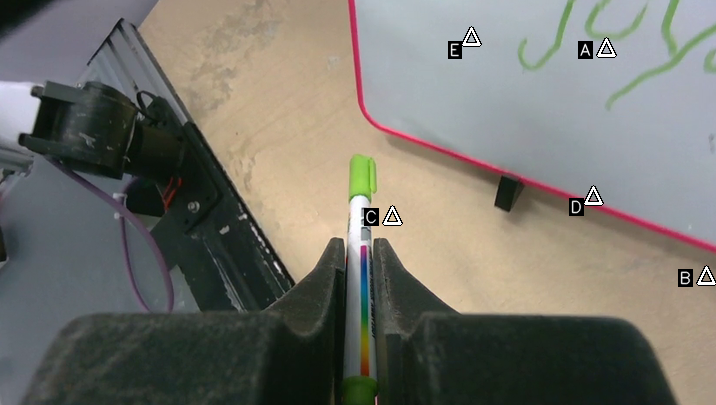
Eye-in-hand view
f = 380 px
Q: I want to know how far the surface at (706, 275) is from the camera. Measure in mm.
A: 242 millimeters
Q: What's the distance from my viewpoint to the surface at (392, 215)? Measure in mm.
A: 349 millimeters
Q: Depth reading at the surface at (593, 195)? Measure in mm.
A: 248 millimeters
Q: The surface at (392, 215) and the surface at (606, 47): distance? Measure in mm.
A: 207 millimeters
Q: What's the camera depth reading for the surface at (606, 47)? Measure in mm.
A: 192 millimeters
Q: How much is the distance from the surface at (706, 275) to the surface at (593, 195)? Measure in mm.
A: 91 millimeters
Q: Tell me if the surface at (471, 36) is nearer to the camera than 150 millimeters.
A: no
